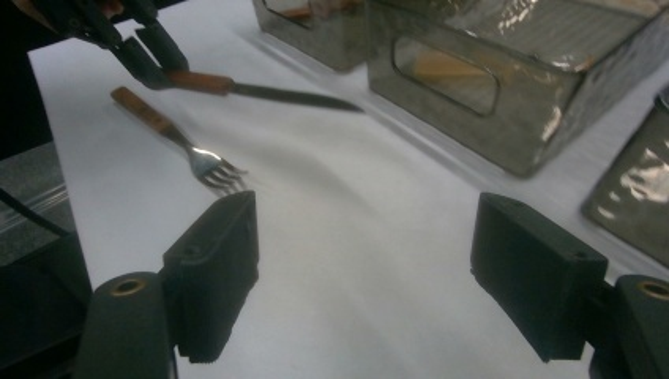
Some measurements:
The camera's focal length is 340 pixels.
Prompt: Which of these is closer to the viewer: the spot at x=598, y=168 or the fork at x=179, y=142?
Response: the spot at x=598, y=168

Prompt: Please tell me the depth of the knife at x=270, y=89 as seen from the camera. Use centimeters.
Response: 31.0 cm

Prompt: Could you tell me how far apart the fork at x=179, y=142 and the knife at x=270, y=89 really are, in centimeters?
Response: 9.3 cm

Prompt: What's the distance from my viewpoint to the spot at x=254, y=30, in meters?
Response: 0.387 m

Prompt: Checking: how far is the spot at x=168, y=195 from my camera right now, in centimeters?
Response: 23.9 cm

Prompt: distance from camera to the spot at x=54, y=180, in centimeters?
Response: 122.7 cm

